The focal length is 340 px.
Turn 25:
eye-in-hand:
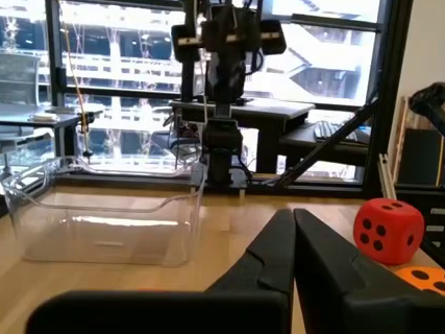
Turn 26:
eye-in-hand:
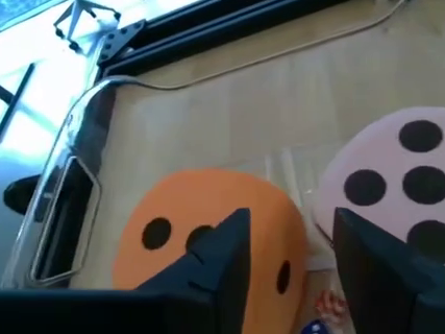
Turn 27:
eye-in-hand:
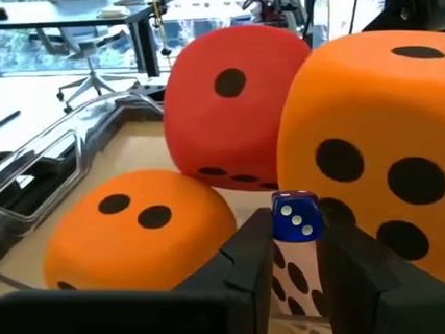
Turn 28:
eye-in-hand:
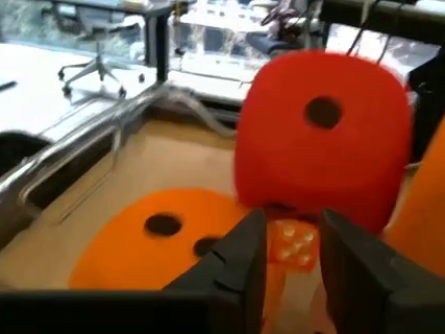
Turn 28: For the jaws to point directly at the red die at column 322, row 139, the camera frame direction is up.
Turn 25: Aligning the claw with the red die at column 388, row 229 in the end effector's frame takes 182 millimeters to the right and 206 millimeters down.
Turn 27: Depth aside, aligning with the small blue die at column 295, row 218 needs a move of 1 millimeter to the right and 5 millimeters up.
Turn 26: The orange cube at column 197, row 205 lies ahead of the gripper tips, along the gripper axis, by 37 millimeters.
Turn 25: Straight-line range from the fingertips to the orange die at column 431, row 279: 296 millimeters.
